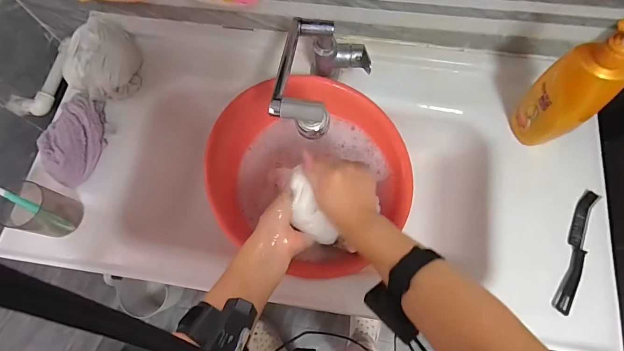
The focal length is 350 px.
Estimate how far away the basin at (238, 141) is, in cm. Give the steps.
Endpoints: (204, 176), (412, 176)
Actual span: about 36.9 cm
Apparent span = 412 - 204 = 208 px
Distance from the camera = focal length * actual span / apparent span = 350 * 36.9 / 208 = 62.1 cm
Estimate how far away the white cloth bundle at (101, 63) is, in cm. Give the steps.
Endpoints: (97, 16), (97, 100)
Actual span: about 16.6 cm
Apparent span = 100 - 16 = 84 px
Distance from the camera = focal length * actual span / apparent span = 350 * 16.6 / 84 = 69.2 cm
